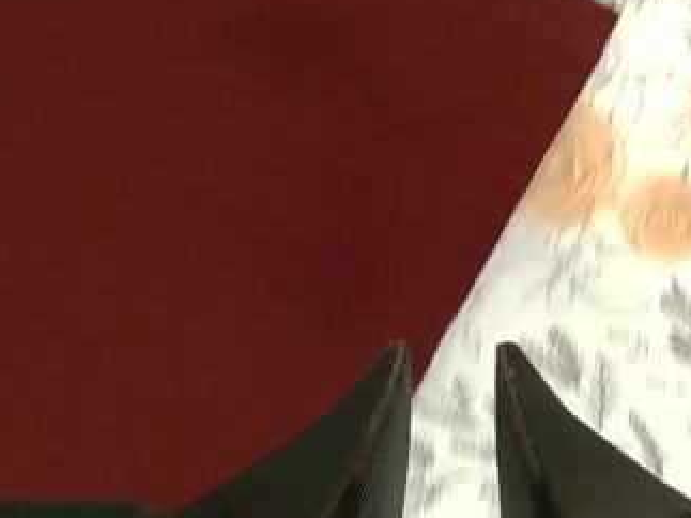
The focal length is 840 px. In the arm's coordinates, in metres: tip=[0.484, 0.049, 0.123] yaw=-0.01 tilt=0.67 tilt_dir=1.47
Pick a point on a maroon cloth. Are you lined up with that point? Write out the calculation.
Maroon cloth: pixel (161, 120)
Going straight down, the gripper lands at: (430, 243)
Gap right in the picture ≈ -0.077 m
Gap up in the picture ≈ 0.037 m
Picture right, in the arm's axes = (cos(yaw), sin(yaw)) = (cos(-0.01), sin(-0.01)) = (1.000, -0.010)
Picture up, in the arm's axes = (-sin(yaw), cos(yaw)) = (0.010, 1.000)
Move = gap right × picture right + gap up × picture up = -0.077 × (1.000, -0.010) + 0.037 × (0.010, 1.000) = (-0.077, 0.038) m
Target = tip + move = (0.484, 0.049) + (-0.077, 0.038) = (0.407, 0.087) m
Distance to move = √((-0.077)² + 0.038²) = 0.086 m
Lined up (within 0.02 m)? 0.086 ≥ 0.02, so no
